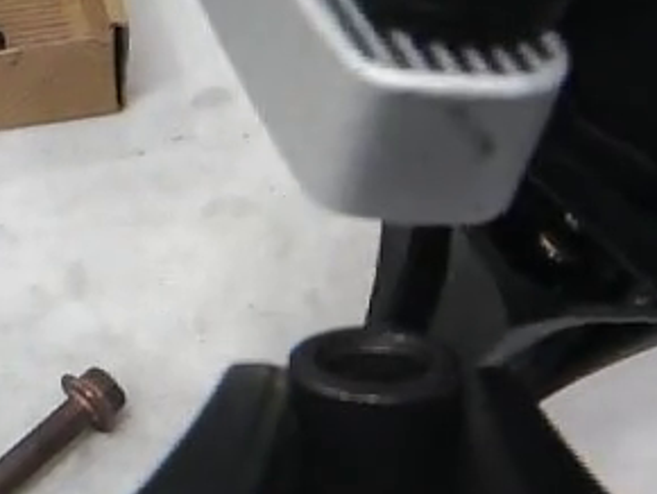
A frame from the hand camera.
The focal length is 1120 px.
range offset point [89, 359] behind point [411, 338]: 21.8 cm
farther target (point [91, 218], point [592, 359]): point [91, 218]
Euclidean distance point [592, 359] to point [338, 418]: 12.0 cm
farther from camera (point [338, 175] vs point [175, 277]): point [175, 277]
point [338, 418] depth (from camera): 10.6 cm
